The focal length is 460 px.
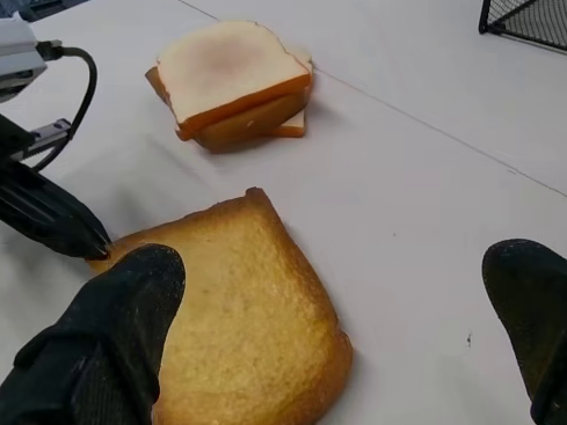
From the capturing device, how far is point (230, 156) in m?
0.359

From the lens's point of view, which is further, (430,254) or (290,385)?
(430,254)

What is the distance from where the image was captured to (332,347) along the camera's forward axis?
216 millimetres

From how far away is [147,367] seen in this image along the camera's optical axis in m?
0.078

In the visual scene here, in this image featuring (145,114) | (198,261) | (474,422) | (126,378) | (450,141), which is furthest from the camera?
(145,114)

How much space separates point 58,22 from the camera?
61.7cm

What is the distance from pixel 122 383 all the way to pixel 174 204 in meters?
0.266

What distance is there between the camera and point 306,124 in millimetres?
373

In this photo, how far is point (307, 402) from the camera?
0.203 metres

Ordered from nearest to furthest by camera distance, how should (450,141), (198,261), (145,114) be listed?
1. (198,261)
2. (450,141)
3. (145,114)

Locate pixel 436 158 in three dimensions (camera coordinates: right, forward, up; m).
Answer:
(0.109, 0.325, 0.039)

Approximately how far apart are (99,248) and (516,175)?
269mm

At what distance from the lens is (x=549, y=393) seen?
0.245ft

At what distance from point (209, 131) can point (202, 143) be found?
0.015 meters

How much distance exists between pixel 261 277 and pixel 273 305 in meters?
0.020

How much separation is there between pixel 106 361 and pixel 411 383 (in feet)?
0.602

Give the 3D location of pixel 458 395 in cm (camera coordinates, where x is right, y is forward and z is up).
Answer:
(8.2, 20.9, -8.5)

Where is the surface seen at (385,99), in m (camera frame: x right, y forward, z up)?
(0.085, 0.382, 0.094)

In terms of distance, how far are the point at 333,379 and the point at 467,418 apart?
62 mm

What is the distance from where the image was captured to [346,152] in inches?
13.49

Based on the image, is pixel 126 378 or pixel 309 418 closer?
pixel 126 378

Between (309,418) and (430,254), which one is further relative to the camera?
(430,254)

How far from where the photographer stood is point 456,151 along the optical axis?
32.7 cm
